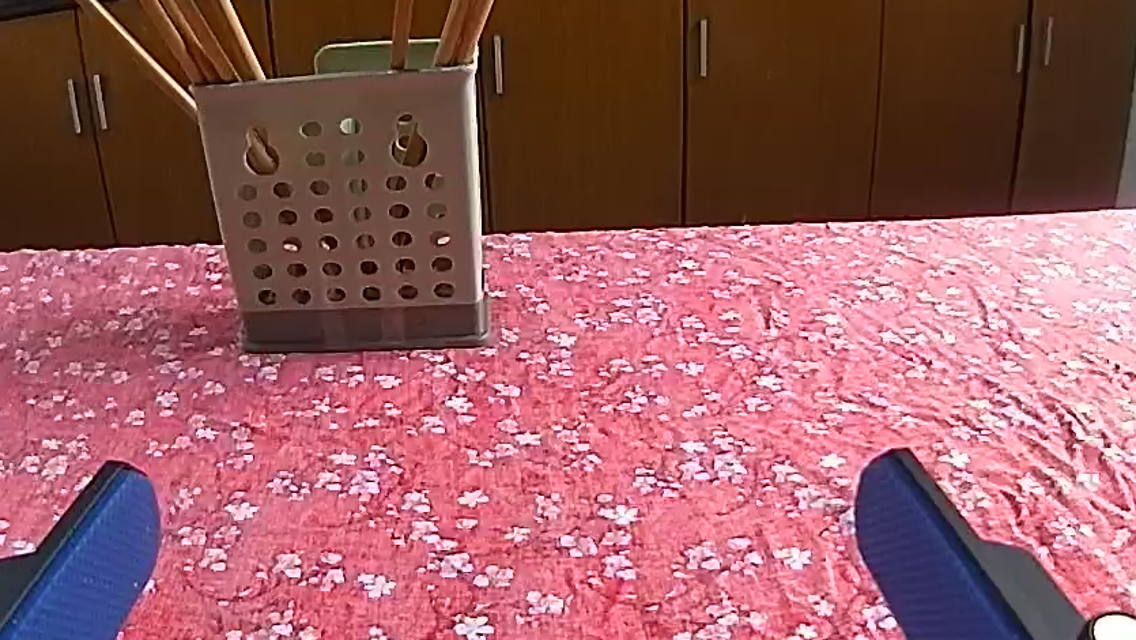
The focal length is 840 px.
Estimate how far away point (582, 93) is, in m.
1.517
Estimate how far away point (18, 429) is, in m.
0.347
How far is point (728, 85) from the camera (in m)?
1.528
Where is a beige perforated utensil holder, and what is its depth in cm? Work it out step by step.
Pixel: (347, 183)
Edges: (217, 221), (481, 204)
Size in pixels = √((481 − 217)² + (221 − 204)²) = 265 px
True size ≈ 12.8 cm
Distance = focal length × true size / size in pixels = 840 × 12.8 / 265 = 40.6 cm
